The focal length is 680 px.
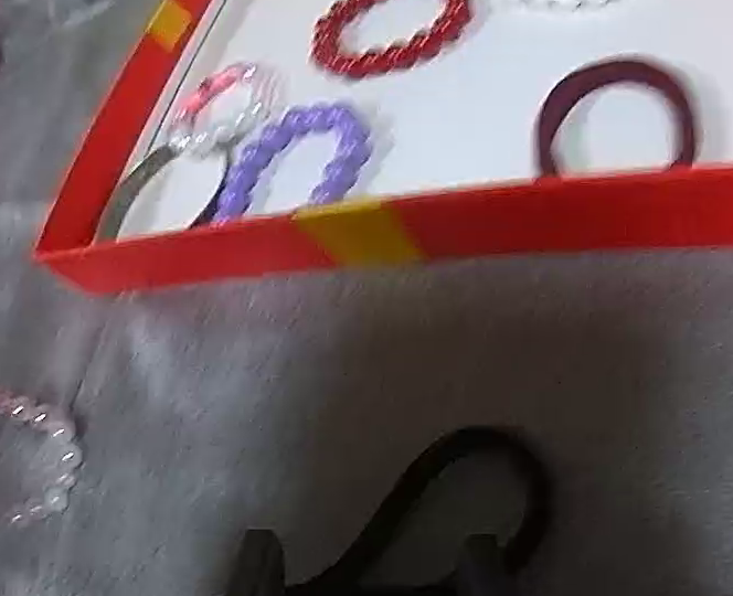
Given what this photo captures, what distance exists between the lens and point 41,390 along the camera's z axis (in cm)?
23.1

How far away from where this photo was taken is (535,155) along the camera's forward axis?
0.569ft

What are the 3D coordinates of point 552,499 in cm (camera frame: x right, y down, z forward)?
(3.9, 4.1, 13.2)

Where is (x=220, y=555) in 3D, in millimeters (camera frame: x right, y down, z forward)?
(-37, 65, 160)

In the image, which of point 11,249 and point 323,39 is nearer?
point 323,39

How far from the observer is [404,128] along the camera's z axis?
20.6 centimetres

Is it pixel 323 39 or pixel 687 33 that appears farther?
pixel 323 39

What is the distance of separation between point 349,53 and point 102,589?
201mm

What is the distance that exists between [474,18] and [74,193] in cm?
16.4

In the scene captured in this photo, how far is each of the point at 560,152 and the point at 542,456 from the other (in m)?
0.08

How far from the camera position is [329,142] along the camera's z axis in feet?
0.72

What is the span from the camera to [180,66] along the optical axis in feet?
0.98

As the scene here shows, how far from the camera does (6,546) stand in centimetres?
19.9

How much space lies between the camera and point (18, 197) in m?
0.33

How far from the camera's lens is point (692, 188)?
0.13 meters

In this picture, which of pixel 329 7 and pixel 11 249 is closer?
pixel 329 7

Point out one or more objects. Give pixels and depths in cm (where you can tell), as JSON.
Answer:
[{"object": "black hair tie", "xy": [468, 437]}, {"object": "box", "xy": [573, 231], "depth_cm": 15.2}]

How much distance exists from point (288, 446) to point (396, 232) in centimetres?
6.0
